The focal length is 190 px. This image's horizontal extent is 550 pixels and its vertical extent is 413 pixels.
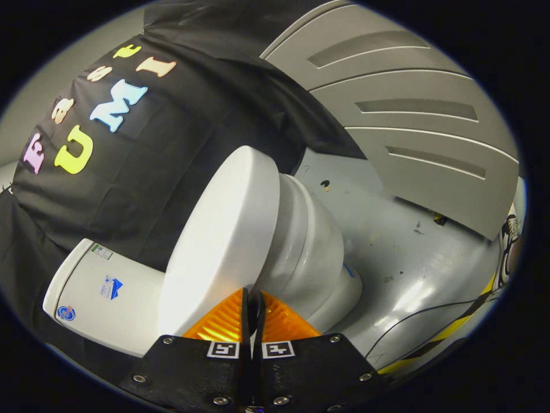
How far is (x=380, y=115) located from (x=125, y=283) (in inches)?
24.86

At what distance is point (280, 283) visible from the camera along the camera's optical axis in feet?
0.457

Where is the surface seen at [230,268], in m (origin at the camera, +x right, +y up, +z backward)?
(-0.030, -0.049, -0.121)

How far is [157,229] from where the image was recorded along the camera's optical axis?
89.8 cm

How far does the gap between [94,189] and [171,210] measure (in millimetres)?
529

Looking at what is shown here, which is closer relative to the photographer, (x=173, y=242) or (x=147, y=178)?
(x=147, y=178)

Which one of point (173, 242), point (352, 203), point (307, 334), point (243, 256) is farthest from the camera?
point (173, 242)

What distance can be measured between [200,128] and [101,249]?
818 mm

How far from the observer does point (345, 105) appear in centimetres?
26.8

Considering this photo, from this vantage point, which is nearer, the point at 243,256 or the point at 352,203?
the point at 243,256

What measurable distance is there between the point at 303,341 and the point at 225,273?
0.253 ft

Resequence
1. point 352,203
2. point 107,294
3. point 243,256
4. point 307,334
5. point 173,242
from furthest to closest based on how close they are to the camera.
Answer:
1. point 173,242
2. point 352,203
3. point 107,294
4. point 243,256
5. point 307,334

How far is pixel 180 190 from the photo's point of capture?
903mm

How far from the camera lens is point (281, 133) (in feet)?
3.448

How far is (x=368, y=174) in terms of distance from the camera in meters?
0.637

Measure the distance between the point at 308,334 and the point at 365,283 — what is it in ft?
1.524

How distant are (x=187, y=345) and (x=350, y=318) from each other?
0.509m

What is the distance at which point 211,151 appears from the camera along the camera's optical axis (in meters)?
0.915

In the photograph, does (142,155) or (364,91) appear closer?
(364,91)

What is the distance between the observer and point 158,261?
935 millimetres

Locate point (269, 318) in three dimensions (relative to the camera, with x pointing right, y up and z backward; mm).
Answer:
(-1, -74, -92)

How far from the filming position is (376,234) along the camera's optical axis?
0.503 metres

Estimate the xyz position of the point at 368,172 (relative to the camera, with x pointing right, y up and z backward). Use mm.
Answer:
(356, 147, -643)
